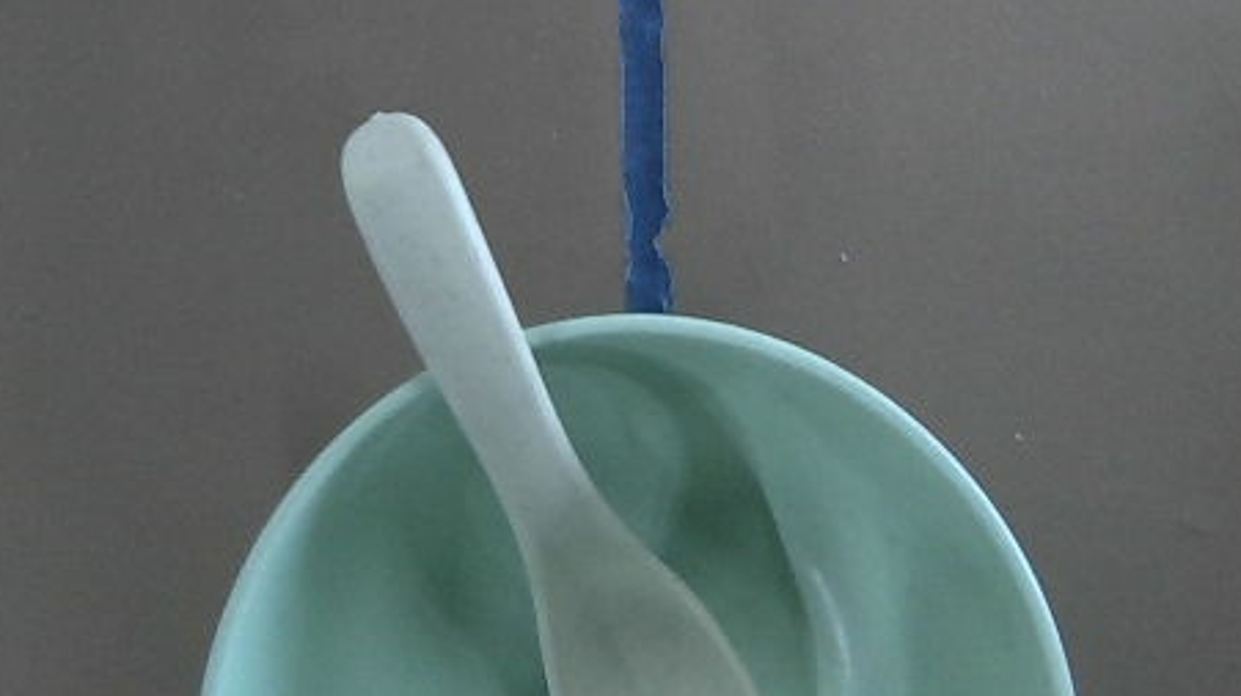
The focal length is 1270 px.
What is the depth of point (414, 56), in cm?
28.0
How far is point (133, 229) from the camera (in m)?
0.274
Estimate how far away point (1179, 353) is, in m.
0.263
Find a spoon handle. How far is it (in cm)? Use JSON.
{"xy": [433, 276], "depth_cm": 23.2}
